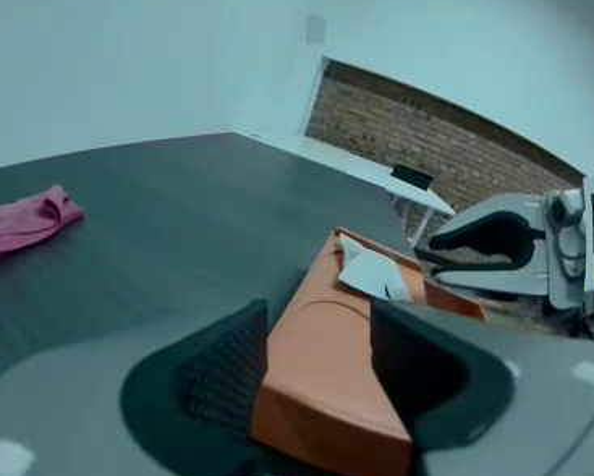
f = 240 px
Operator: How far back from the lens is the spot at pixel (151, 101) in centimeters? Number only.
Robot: 55.2
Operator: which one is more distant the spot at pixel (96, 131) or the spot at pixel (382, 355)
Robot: spot at pixel (96, 131)
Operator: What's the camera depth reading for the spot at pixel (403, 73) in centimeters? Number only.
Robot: 133.9
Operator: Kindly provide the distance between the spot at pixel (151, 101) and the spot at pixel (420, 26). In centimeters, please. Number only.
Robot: 173.2
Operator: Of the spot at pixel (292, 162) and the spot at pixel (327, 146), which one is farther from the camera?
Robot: spot at pixel (327, 146)
